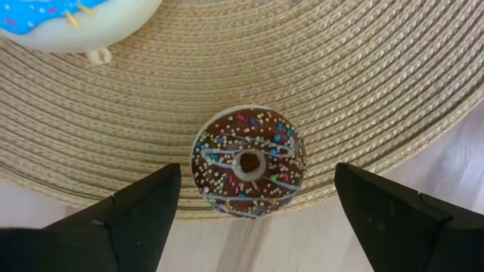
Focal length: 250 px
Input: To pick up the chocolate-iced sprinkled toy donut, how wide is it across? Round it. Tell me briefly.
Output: The chocolate-iced sprinkled toy donut measures 2 in across.
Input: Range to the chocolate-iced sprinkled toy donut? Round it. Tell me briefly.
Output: The camera is separated from the chocolate-iced sprinkled toy donut by 4 in.
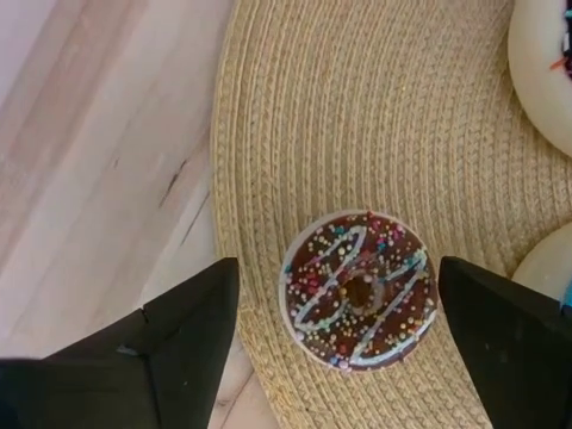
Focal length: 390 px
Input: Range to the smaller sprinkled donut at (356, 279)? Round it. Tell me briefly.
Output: The camera is separated from the smaller sprinkled donut at (356, 279) by 4 in.
